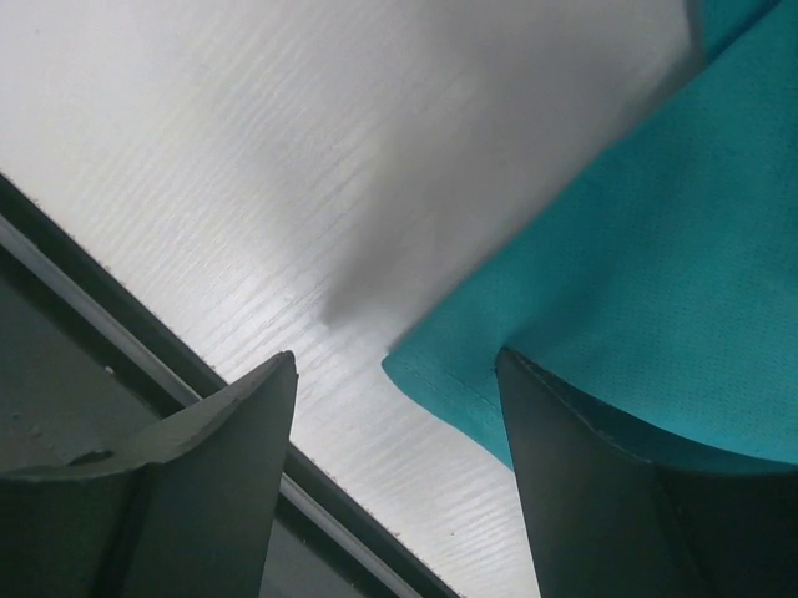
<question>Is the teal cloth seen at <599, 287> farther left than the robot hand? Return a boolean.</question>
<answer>False</answer>
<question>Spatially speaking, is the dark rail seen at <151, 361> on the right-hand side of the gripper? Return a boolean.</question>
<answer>False</answer>
